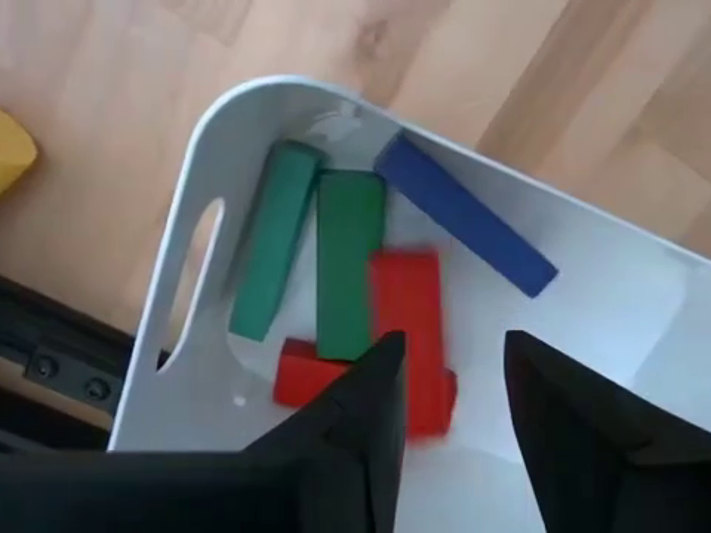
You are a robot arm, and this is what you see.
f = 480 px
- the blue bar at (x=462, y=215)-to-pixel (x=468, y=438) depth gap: 2.6 in
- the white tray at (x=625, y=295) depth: 7.7 in
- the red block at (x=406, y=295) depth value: 7.1 in
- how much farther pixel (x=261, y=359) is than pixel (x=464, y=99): 1.4 in
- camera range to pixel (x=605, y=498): 2.2 in
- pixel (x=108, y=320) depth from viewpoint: 8.6 in
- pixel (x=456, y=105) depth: 6.9 in
